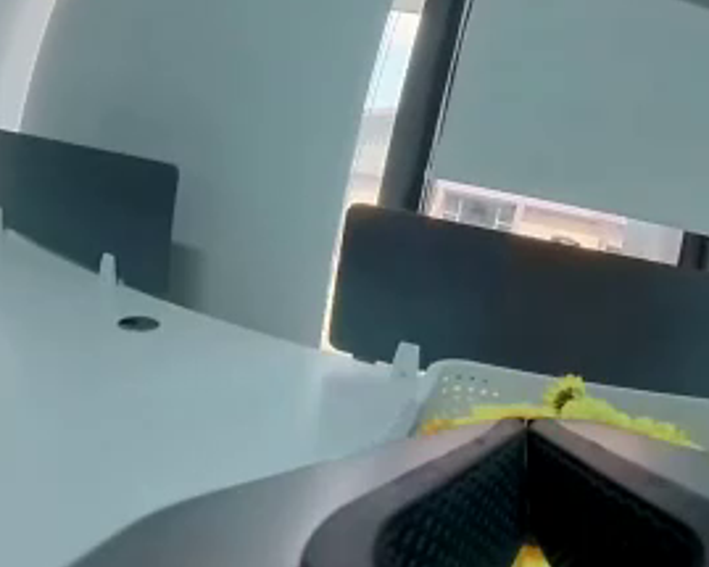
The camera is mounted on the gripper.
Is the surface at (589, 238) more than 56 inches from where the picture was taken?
No.
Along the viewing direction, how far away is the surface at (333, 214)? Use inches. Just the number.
32.9
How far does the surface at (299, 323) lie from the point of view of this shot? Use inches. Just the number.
35.3
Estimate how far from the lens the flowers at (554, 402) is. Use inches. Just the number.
9.3
